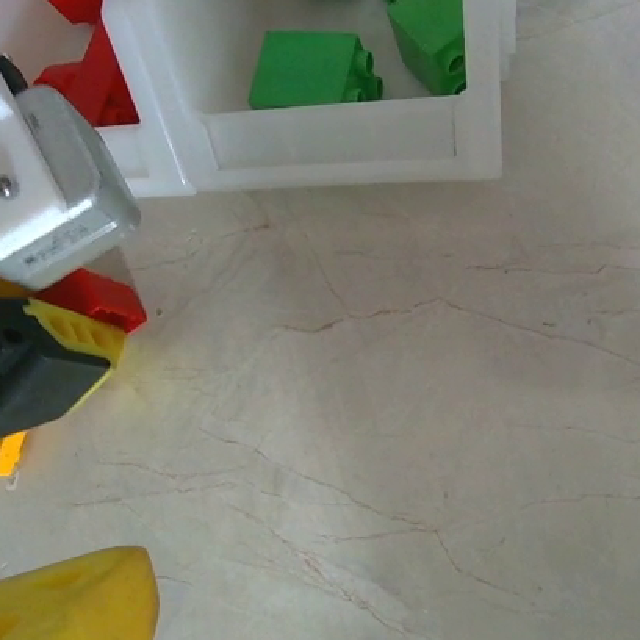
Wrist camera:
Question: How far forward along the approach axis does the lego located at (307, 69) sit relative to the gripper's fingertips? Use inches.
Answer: Around 7.3 inches forward.

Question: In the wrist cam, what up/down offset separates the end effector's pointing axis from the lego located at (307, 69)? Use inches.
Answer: Jog 2.5 inches up.

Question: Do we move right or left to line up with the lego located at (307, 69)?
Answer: Left, judging by the image.

